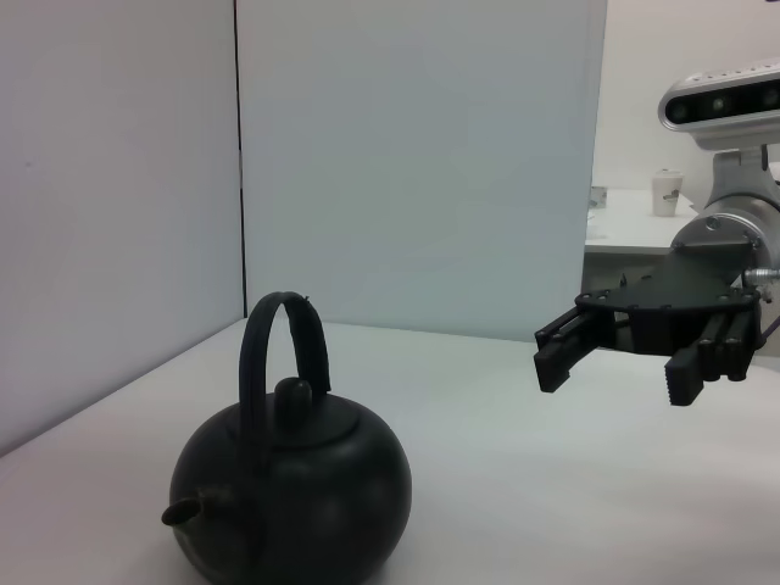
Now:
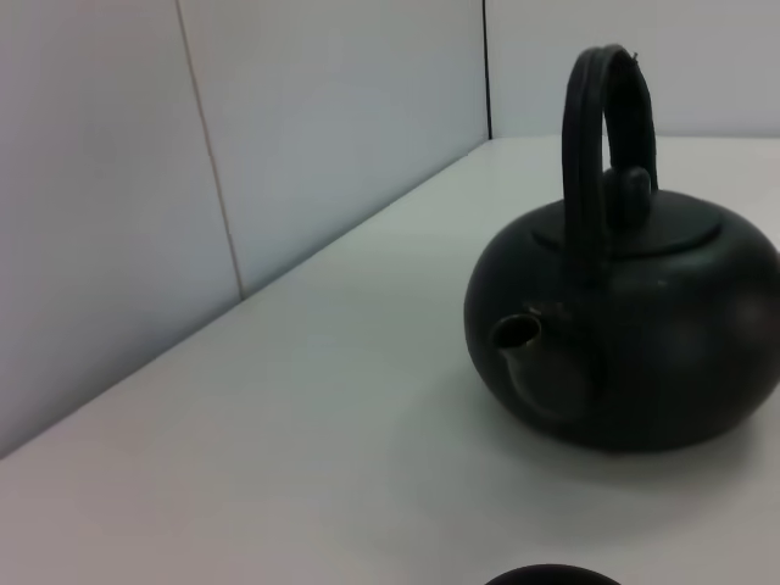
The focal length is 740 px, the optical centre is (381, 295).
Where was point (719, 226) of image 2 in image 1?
[357, 423]
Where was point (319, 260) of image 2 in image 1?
[63, 428]
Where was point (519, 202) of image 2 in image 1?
hidden
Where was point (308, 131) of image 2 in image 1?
[65, 310]
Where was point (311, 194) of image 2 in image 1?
[62, 366]
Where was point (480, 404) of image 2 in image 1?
[184, 566]
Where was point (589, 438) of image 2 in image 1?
out of view
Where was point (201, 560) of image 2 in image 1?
out of view
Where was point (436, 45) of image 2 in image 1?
[198, 239]
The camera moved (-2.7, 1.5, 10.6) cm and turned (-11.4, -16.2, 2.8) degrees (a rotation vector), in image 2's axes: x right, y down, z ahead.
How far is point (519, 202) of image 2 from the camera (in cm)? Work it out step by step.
Same point in image 1: hidden, so can't triangulate
Estimated depth ≈ 60.7 cm
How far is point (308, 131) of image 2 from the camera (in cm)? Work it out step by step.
Same point in image 1: (65, 310)
Lens distortion: small
Without the rotation = (65, 310) rotated by (11.4, 16.2, -2.8) degrees = (287, 175)
Disparity in y = 175 − 131 = 44 px
Pixels from centre = 175 − 295 = -120 px
Depth = (focal length × move down − pixels from centre × move ahead) / disparity = (740 × 1.5 − (-120) × 10.6) / 44 = (1110 − (-1272)) / 44 = 2382 / 44 = 54.1 cm
